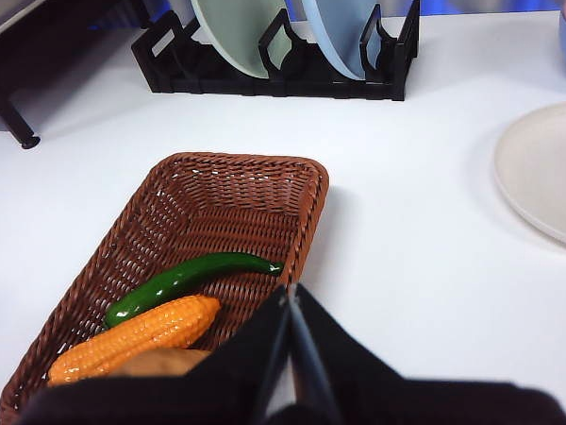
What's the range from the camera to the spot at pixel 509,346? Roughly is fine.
~0.33 meters
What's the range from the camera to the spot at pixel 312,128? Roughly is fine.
~0.56 meters
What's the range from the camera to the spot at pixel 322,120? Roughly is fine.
~0.57 meters
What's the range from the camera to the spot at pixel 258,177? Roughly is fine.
~0.44 meters
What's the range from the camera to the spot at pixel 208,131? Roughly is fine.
~0.60 meters
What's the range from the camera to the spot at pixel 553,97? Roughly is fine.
~0.51 meters
